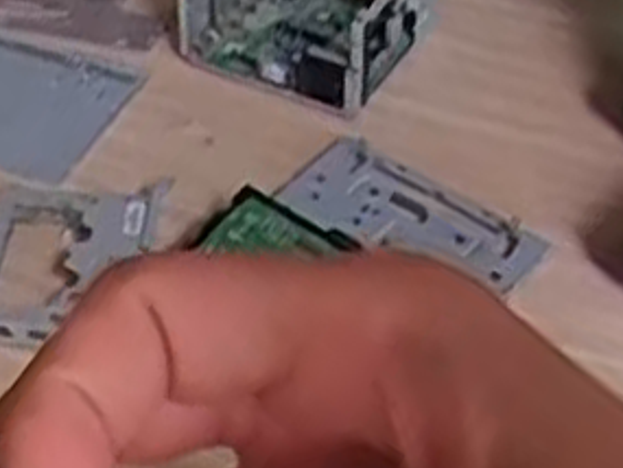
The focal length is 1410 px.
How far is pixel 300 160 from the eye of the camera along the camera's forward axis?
108.5 centimetres

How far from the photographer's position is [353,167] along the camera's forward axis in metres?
1.051

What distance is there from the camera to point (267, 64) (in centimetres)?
109.0

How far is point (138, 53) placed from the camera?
114.9cm

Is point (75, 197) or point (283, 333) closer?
point (283, 333)

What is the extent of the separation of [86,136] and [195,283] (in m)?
0.913

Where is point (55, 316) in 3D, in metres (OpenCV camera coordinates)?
(-0.179, 0.057, 0.976)

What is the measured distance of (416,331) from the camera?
0.686ft

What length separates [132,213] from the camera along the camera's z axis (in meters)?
1.018

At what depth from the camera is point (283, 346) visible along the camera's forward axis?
214mm

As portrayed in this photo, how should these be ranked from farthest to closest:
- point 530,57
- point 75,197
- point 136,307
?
point 530,57, point 75,197, point 136,307

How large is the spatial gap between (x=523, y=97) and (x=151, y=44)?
11.92 inches

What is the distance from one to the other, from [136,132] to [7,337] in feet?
0.749

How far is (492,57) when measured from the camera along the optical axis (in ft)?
3.769

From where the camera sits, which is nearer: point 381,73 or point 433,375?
point 433,375

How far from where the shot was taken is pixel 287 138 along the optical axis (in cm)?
108.9

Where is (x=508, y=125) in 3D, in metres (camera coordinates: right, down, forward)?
(0.153, -0.084, 1.106)

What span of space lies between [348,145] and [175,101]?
15.6cm

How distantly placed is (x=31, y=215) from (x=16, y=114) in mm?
122

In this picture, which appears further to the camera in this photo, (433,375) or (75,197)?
(75,197)

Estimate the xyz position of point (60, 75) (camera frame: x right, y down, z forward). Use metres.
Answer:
(-0.205, -0.130, 1.139)

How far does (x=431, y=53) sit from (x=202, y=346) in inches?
37.04

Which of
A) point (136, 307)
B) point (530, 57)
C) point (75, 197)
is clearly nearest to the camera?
point (136, 307)
